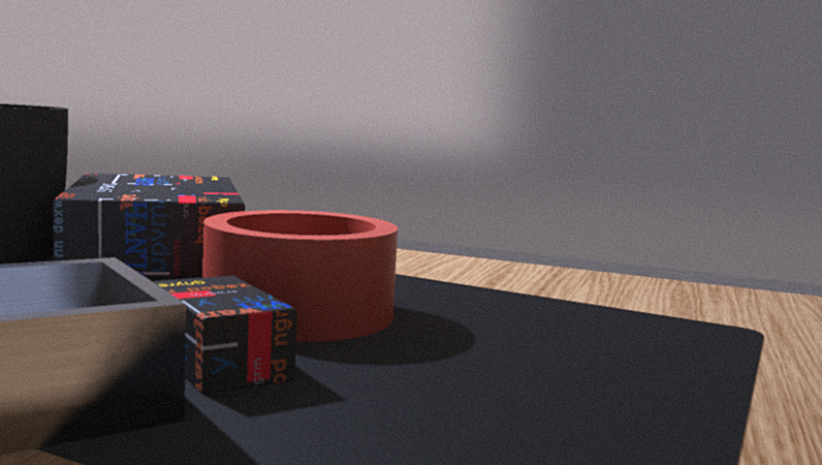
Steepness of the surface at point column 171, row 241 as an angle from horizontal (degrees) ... 90°
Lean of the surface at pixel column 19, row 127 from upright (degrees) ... 0°
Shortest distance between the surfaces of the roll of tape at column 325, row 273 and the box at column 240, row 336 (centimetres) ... 0.4 cm
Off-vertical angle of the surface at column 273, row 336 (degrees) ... 0°
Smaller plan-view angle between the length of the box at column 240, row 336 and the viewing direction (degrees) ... 34°
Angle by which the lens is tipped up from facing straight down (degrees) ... 81°
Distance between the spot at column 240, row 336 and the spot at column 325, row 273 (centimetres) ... 7.4 cm
